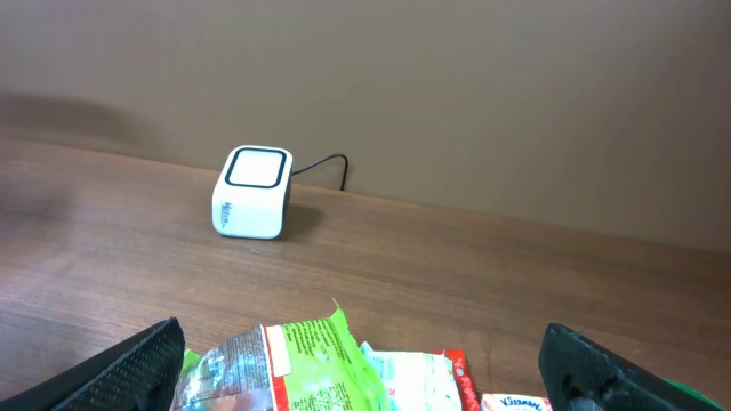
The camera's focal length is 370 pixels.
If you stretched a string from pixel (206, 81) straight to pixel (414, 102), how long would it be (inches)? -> 13.6
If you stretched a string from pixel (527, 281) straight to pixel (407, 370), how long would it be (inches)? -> 9.7
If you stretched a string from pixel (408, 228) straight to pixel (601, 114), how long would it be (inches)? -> 12.6
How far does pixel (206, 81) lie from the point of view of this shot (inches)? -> 24.1
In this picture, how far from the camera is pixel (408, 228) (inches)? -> 21.4
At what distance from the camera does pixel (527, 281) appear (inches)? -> 17.9
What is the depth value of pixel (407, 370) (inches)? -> 10.9
